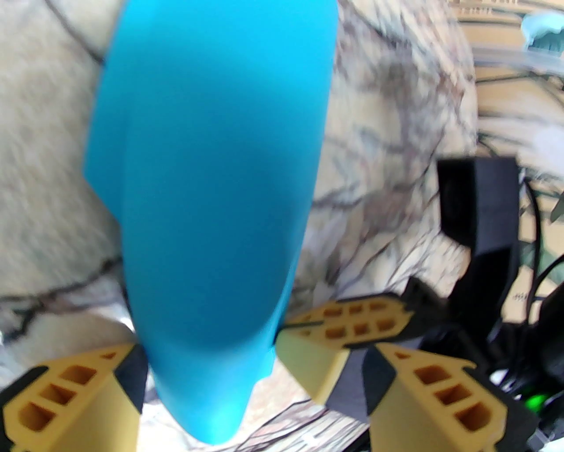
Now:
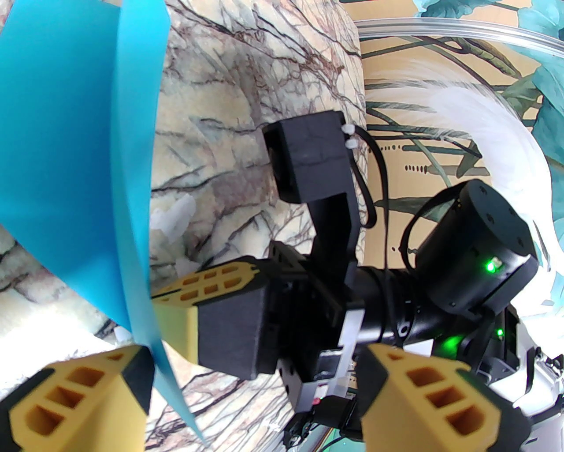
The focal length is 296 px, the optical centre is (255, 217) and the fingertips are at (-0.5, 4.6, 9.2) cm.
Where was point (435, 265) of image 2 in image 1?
[552, 320]
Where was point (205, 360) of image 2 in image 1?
[333, 402]
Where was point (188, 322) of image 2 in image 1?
[332, 365]
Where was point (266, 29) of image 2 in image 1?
[411, 41]
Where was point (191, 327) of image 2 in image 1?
[334, 370]
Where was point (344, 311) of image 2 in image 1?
[491, 370]
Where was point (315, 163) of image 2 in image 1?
[497, 210]
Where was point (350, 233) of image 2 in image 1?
[504, 287]
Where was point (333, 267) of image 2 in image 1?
[477, 318]
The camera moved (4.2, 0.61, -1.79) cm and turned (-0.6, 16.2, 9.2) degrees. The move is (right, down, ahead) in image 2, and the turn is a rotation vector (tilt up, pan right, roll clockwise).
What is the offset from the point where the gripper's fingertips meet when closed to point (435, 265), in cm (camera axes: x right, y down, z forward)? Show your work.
Match in image 1: (552, 320)
Lens distortion: small
Without the rotation = (552, 320) rotated by (0.6, -16.2, -9.2) degrees = (427, 263)
Shift in x = 427 - 435 = -8 px, too small to triangulate
Depth ≈ 13.9 cm
Right of the camera ≈ 10.1 cm
Down from the camera ≈ 2.7 cm
Offset = (right, down, depth) - fingertips = (10.1, 2.7, 13.9) - (-0.5, 4.6, 9.2) = (10.6, -1.9, 4.7) cm
Between the fingers? no
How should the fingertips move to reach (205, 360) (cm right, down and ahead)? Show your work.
Match in image 1: (333, 402)
Lens distortion: too large to triangulate
Depth ≈ 13.6 cm
Right of the camera ≈ -2.5 cm
Down from the camera ≈ 7.3 cm
Offset = (right, down, depth) - fingertips = (-2.5, 7.3, 13.6) - (-0.5, 4.6, 9.2) = (-2.0, 2.7, 4.4) cm
Between the fingers? no
